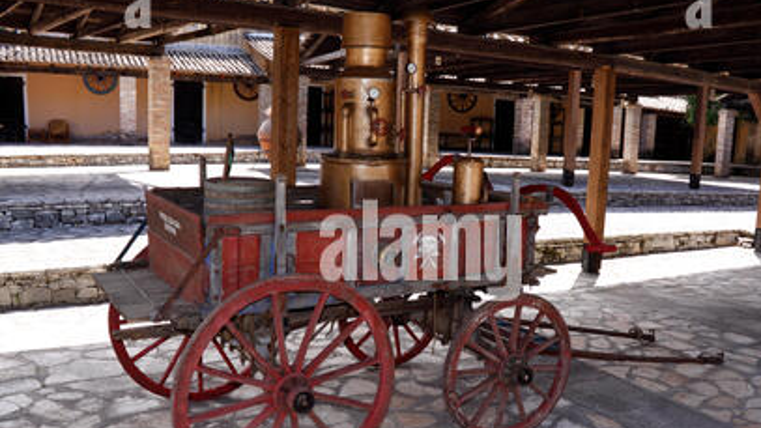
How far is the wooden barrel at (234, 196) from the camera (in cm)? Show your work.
Edge pixels: (203, 197), (274, 194)
Physical size ≈ 34.0 cm
Apparent size = √((274 - 203)² + (197 - 194)²) = 71 px
Focal length ≈ 720 px
Depth = focal length · physical size / apparent size = 720 · 34.0 / 71 = 344.8 cm
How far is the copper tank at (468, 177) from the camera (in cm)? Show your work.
Edge pixels: (470, 156), (470, 204)
Physical size ≈ 27.2 cm
Apparent size = 204 - 156 = 48 px
Depth = focal length · physical size / apparent size = 720 · 27.2 / 48 = 408.0 cm
